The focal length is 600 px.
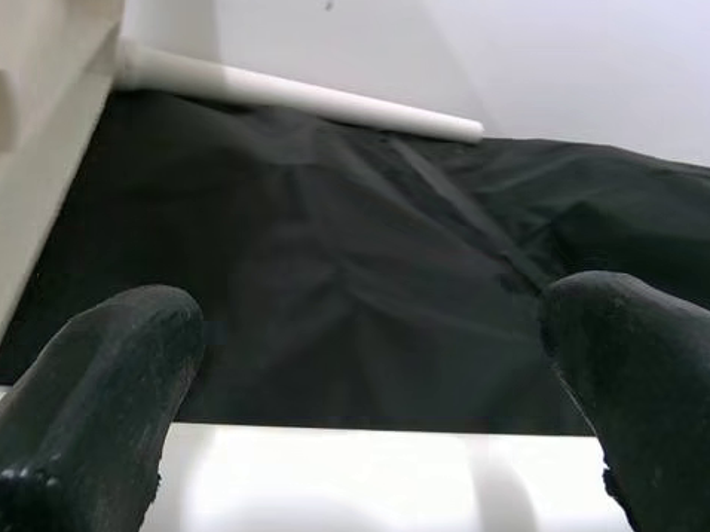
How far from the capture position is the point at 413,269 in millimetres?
291

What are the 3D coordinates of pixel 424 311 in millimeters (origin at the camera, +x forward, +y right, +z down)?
(264, 30, 19)

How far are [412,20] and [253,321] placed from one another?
47.4 cm

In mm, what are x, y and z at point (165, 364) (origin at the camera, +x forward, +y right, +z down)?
(83, -27, 14)

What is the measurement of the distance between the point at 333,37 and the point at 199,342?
54.6 cm

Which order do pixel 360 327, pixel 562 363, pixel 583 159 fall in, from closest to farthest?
pixel 562 363 → pixel 360 327 → pixel 583 159

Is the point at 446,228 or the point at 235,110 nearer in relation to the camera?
the point at 446,228

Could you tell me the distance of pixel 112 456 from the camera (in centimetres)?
6.6

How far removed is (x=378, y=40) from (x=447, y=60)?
80mm

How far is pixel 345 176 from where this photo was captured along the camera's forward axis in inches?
14.83

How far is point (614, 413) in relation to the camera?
0.085 metres

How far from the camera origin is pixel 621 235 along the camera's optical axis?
0.387m

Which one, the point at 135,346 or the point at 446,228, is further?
the point at 446,228

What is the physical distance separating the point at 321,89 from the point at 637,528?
55.9 centimetres

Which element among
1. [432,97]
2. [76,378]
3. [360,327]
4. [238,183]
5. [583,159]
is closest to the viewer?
[76,378]

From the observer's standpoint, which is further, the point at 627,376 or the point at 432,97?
the point at 432,97

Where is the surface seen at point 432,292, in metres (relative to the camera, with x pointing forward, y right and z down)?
(0.281, 0.036, 0.012)

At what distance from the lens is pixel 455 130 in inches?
25.37

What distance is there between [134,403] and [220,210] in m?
0.230

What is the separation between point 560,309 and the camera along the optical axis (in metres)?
0.097

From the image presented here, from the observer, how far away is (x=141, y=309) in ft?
0.266

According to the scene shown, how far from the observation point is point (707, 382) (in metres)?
0.068
